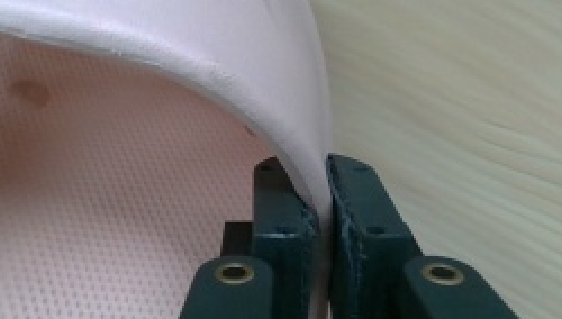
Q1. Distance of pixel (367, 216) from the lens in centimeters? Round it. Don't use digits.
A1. Eight centimetres.

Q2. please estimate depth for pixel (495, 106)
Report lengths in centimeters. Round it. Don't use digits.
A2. Twenty-two centimetres.

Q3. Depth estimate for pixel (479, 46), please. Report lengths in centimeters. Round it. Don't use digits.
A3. Twenty-three centimetres.

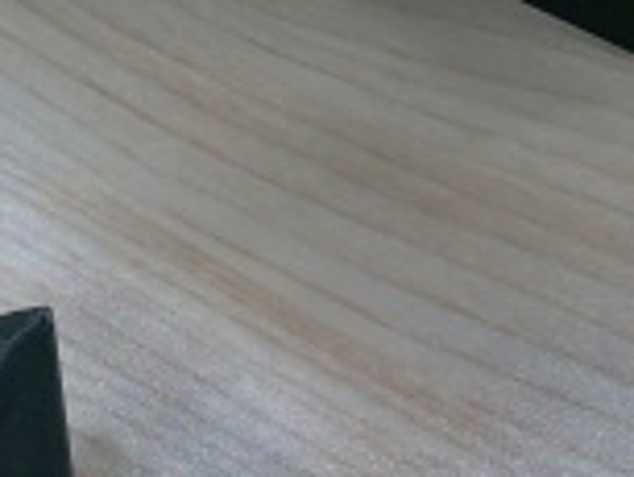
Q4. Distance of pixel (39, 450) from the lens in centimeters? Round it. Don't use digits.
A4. Eight centimetres.

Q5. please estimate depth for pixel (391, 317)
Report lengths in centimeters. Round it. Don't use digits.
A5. Eleven centimetres.

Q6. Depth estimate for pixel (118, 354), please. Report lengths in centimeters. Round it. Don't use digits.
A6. Eleven centimetres.

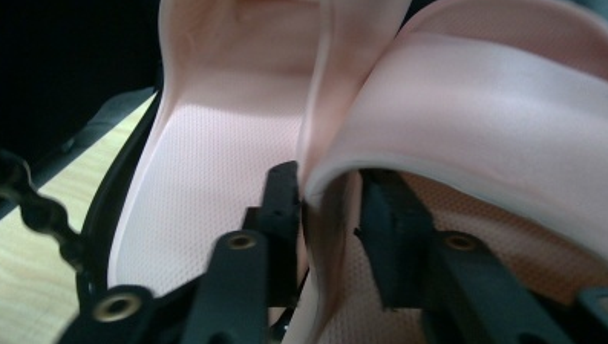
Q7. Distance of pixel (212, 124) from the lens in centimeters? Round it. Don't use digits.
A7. Seventeen centimetres.

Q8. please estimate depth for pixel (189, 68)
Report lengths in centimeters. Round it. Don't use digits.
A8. Seventeen centimetres.

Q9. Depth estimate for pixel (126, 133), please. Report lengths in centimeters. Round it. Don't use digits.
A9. Forty-five centimetres.

